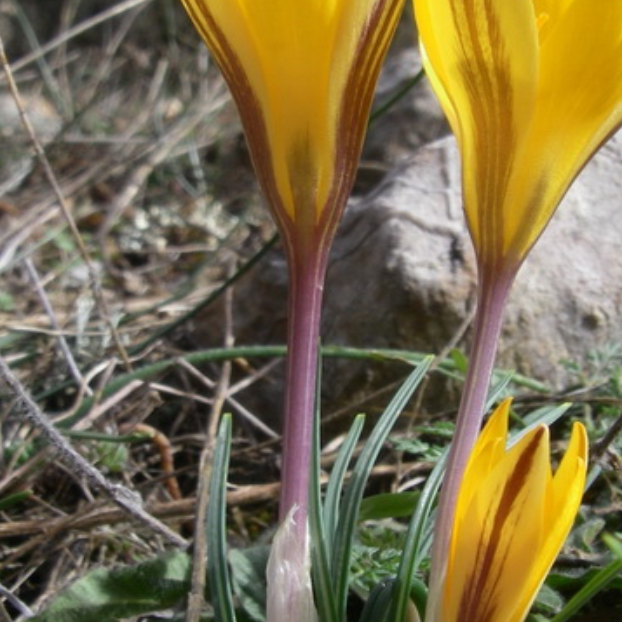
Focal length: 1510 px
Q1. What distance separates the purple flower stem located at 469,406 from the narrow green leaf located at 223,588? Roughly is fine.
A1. 4 centimeters

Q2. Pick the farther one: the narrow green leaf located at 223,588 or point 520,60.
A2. the narrow green leaf located at 223,588

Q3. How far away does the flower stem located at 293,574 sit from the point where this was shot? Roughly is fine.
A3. 16 centimeters

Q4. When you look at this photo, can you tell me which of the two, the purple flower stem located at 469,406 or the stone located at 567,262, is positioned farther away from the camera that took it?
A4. the stone

